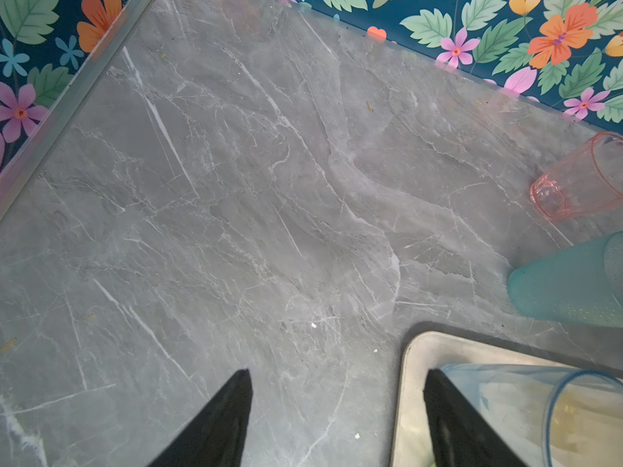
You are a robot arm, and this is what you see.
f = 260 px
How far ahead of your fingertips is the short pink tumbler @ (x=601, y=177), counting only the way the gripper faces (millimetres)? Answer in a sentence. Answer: Looking down the gripper's axis, the fingertips are behind the short pink tumbler @ (x=601, y=177) by 219 millimetres.
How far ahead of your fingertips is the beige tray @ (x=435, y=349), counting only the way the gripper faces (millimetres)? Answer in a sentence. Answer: Looking down the gripper's axis, the fingertips are behind the beige tray @ (x=435, y=349) by 141 millimetres.
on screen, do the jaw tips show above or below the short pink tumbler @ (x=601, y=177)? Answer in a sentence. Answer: The jaw tips appear below the short pink tumbler @ (x=601, y=177) in the photo.
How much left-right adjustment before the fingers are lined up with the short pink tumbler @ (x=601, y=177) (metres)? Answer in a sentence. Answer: The side-to-side move that centers the gripper on the short pink tumbler @ (x=601, y=177) is 0.290 metres right.
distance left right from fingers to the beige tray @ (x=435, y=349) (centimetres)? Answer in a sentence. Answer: The left/right gap between the gripper fingers and the beige tray @ (x=435, y=349) measures 10.5 centimetres right.
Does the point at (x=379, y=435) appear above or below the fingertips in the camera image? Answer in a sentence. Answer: The point at (x=379, y=435) appears below the fingertips in the camera image.
